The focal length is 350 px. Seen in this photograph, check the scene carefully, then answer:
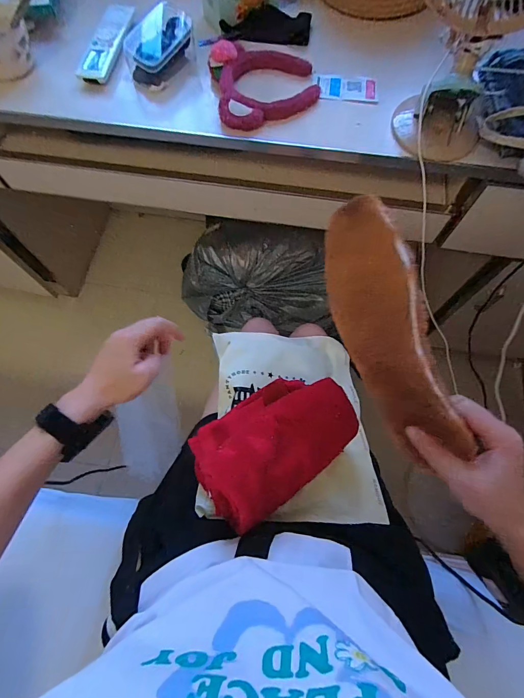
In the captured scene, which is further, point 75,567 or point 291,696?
point 75,567

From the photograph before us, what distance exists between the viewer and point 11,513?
314mm

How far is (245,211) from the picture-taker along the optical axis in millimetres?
1003

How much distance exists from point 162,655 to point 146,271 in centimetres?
126.1

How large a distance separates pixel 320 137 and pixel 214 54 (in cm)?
21.0

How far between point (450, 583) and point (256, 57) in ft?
2.816

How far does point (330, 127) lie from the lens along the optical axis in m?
0.563

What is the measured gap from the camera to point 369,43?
60.6cm

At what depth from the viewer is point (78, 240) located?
1.207m

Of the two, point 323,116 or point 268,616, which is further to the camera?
point 323,116

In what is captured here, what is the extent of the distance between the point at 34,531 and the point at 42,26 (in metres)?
0.827

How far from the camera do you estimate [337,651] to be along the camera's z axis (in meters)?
0.221

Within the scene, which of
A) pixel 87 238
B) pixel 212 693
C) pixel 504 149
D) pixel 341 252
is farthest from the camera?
pixel 87 238

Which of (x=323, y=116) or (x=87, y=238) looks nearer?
(x=323, y=116)

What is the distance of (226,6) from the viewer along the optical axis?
1.977 ft

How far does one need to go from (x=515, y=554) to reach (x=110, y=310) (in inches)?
53.24

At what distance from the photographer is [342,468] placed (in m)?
0.453

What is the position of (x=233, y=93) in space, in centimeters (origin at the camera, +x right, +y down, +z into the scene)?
(-4.3, -39.1, 53.2)

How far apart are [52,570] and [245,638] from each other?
33.5cm

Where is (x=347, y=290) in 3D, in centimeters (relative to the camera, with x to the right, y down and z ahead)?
(8.3, -5.7, 33.5)

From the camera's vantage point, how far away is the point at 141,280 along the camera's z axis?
1.333 meters

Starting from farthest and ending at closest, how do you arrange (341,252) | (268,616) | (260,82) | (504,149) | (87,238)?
(87,238) > (260,82) > (504,149) > (341,252) > (268,616)

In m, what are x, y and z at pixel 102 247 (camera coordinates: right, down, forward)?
(-0.579, -0.368, 1.265)
